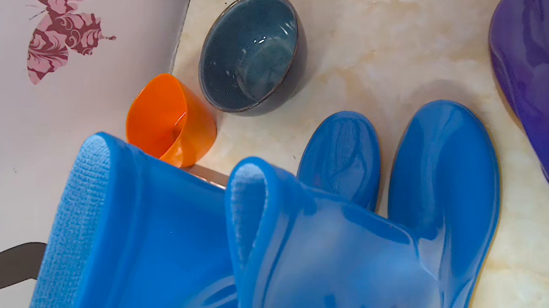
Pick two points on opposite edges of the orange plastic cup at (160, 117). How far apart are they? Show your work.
Actual size ≈ 12.6 cm
Edges: (136, 97), (204, 154)
Size in pixels = √((204 - 136)² + (154 - 97)²) = 89 px
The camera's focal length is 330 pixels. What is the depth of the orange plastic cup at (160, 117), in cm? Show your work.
Distance from the camera = focal length × actual size / size in pixels = 330 × 12.6 / 89 = 46.7 cm
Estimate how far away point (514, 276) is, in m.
0.261
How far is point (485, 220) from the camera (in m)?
0.256
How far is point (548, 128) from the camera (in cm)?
21.8
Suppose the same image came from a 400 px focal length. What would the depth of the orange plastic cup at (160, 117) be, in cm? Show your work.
Distance from the camera = focal length × actual size / size in pixels = 400 × 12.6 / 89 = 56.6 cm
